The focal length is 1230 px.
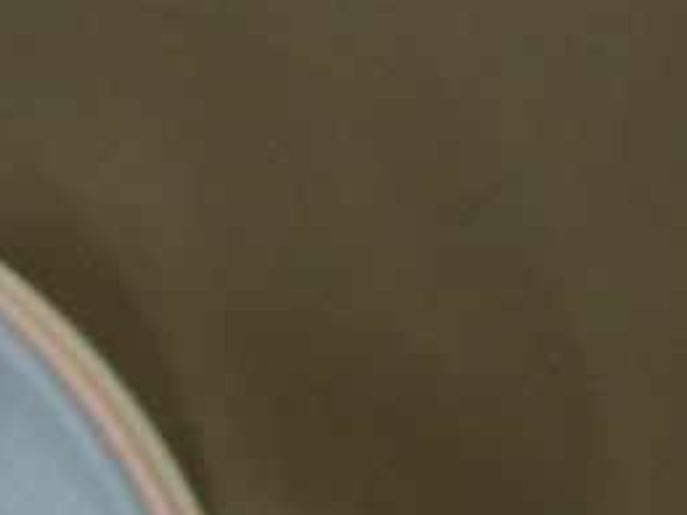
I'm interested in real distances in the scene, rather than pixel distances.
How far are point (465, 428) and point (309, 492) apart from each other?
31mm

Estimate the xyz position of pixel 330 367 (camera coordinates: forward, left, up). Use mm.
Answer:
(225, 3, -20)

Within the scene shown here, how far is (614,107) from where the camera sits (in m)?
0.21

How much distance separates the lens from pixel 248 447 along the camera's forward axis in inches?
8.98

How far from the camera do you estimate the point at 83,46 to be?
229mm

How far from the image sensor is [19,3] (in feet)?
0.76

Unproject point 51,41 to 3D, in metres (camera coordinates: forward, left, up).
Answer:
(0.230, 0.056, 0.042)

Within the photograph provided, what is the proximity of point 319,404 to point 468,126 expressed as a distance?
5.7cm

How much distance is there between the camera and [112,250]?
231 mm

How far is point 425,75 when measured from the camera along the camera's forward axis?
21.8cm

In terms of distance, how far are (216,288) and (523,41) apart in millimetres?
70

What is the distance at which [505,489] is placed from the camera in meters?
0.22

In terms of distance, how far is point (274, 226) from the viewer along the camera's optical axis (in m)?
0.23

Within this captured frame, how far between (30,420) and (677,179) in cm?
11.7

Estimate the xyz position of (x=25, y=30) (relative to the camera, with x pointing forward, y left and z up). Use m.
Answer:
(0.231, 0.061, 0.044)

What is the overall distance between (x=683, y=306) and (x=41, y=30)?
0.416ft

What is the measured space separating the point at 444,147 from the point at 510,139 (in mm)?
11

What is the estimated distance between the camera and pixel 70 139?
9.10 inches
